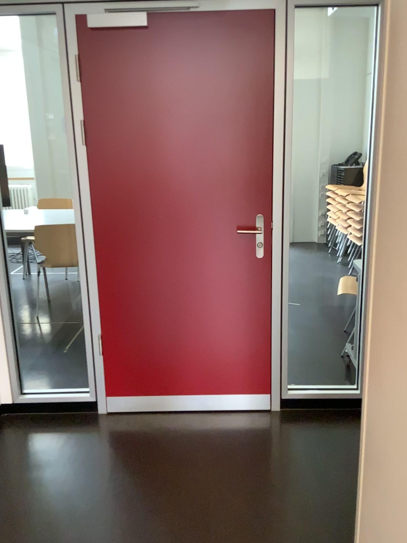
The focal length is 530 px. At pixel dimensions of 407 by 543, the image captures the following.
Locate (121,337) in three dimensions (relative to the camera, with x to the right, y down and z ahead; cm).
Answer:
(-45, 36, 295)

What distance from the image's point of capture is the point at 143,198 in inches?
108

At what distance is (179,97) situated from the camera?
261 centimetres

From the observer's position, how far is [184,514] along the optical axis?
2.27m

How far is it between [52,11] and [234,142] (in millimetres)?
1054

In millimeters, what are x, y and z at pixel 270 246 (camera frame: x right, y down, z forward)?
(344, -130, 2757)

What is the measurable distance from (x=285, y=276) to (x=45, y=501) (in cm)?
155

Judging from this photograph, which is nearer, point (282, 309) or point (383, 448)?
point (383, 448)

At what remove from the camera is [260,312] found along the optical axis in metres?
2.88

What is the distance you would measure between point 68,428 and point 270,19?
2.34m

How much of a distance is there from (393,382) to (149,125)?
6.35 ft

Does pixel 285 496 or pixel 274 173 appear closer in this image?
pixel 285 496

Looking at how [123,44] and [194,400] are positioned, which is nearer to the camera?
[123,44]

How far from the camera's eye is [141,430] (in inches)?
114

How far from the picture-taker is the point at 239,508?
2.29m

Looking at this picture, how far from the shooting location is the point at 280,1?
2476 millimetres

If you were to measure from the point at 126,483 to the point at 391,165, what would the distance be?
1.96 m

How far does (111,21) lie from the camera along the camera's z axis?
8.23 feet

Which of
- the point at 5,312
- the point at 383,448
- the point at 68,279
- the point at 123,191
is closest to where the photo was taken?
the point at 383,448

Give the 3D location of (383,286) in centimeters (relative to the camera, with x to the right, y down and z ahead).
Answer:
(39, 3, 115)

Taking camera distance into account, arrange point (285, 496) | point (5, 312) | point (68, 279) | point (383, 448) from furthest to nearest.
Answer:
point (68, 279), point (5, 312), point (285, 496), point (383, 448)

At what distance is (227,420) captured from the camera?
297 cm

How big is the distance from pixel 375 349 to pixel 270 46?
5.89ft
